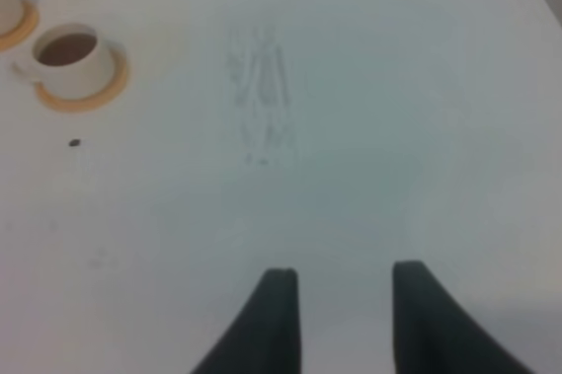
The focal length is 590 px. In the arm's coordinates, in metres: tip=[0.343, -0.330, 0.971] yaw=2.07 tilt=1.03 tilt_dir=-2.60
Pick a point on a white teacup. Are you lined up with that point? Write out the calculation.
White teacup: pixel (71, 60)
Going straight down, the gripper lands: below the picture
Gap right in the picture ≈ -0.210 m
Gap up in the picture ≈ 0.289 m
Picture right, in the arm's axes = (cos(yaw), sin(yaw)) = (cos(2.07), sin(2.07)) = (-0.479, 0.878)
Picture up, in the arm's axes = (-sin(yaw), cos(yaw)) = (-0.878, -0.479)
Move = gap right · picture right + gap up · picture up = -0.210 · (-0.479, 0.878) + 0.289 · (-0.878, -0.479) = (-0.153, -0.323) m
Target = tip + move = (0.343, -0.330) + (-0.153, -0.323) = (0.190, -0.653) m
Length of the move = √((-0.153)² + (-0.323)²) = 0.357 m
Lined up (within 0.02 m)? 0.357 ≥ 0.02, so no
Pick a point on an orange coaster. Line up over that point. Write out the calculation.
Orange coaster: pixel (117, 85)
Going straight down, the gripper lands: below the picture
Gap right in the picture ≈ -0.178 m
Gap up in the picture ≈ 0.276 m
Picture right, in the arm's axes = (cos(yaw), sin(yaw)) = (cos(2.07), sin(2.07)) = (-0.479, 0.878)
Picture up, in the arm's axes = (-sin(yaw), cos(yaw)) = (-0.878, -0.479)
Move = gap right · picture right + gap up · picture up = -0.178 · (-0.479, 0.878) + 0.276 · (-0.878, -0.479) = (-0.157, -0.288) m
Target = tip + move = (0.343, -0.330) + (-0.157, -0.288) = (0.186, -0.618) m
Length of the move = √((-0.157)² + (-0.288)²) = 0.328 m
Lined up before the move (within 0.02 m)? 0.328 ≥ 0.02, so no
